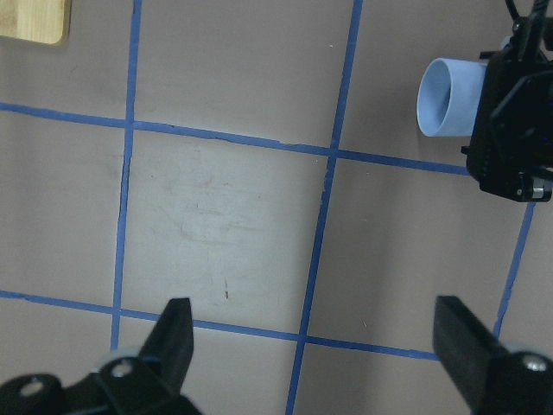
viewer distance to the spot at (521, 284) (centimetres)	49.4
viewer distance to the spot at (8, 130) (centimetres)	47.4
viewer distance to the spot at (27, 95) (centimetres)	46.6
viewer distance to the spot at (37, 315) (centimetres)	52.0
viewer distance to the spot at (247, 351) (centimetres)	52.1
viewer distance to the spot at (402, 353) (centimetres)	51.6
